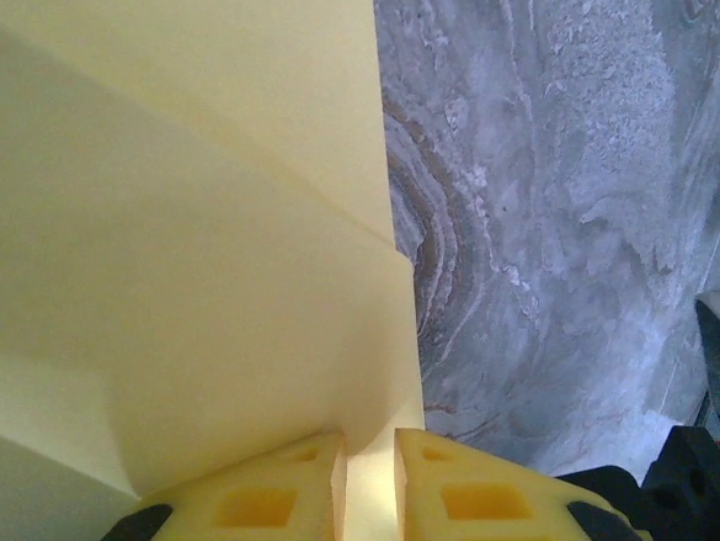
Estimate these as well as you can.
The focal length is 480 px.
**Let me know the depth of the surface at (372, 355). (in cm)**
8.9 centimeters

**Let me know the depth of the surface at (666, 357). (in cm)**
27.4 centimeters

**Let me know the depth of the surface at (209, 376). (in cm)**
6.7 centimeters

